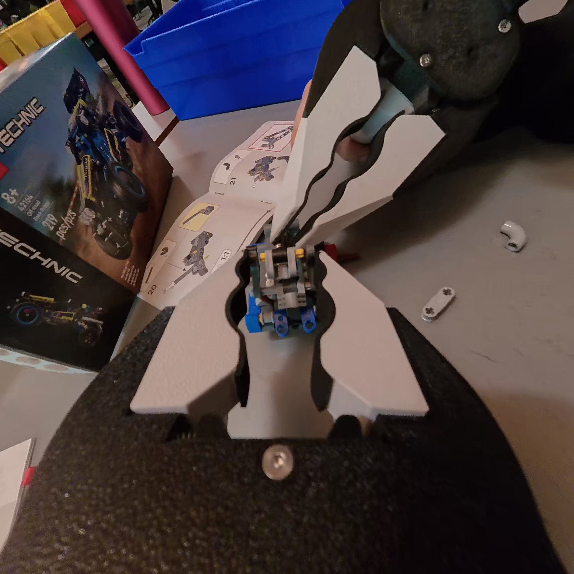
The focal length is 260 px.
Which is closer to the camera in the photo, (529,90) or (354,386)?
(354,386)

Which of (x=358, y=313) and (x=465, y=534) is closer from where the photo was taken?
(x=465, y=534)

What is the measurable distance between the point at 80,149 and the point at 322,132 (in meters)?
0.198

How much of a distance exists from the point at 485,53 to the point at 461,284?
11.8 centimetres

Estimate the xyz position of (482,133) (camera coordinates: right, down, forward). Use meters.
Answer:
(0.155, -0.122, 0.210)

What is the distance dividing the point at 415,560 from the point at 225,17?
16.20 inches

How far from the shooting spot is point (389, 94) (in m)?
0.149

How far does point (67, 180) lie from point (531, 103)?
336mm

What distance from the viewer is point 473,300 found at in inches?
6.18

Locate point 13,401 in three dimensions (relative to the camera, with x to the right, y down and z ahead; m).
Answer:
(-0.228, 0.096, 0.214)

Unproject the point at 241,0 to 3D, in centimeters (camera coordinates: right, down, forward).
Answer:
(-7.4, -45.8, 40.9)

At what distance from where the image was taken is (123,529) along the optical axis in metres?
0.042

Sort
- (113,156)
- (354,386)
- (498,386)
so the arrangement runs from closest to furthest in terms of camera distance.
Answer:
(354,386) < (498,386) < (113,156)

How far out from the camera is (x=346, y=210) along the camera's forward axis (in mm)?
138

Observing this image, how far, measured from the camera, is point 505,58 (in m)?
0.130

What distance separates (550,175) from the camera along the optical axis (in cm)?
18.4

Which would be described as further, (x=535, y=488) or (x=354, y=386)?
(x=535, y=488)

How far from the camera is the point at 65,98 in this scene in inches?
7.77

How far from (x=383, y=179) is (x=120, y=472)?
152 mm

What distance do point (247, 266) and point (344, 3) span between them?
1.593ft

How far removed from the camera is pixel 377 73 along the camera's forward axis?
0.443ft

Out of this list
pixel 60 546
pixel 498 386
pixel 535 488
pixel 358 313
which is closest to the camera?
pixel 60 546

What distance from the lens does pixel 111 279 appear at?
0.688 ft
